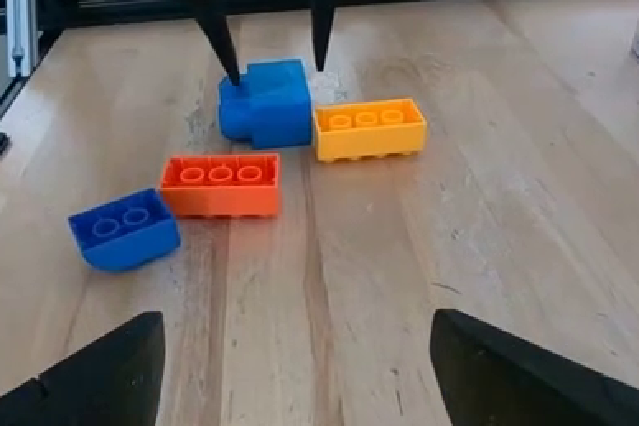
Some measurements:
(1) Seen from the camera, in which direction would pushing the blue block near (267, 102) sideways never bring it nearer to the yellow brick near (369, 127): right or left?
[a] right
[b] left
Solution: [b]
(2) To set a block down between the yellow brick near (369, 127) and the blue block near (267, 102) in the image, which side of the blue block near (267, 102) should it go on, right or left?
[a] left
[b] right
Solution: [b]
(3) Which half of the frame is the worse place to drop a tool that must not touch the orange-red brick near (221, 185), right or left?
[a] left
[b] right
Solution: [a]
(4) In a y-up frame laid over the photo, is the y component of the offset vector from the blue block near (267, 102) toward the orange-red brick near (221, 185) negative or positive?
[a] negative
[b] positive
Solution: [a]
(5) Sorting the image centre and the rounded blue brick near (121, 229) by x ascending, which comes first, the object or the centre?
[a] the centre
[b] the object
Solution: [b]
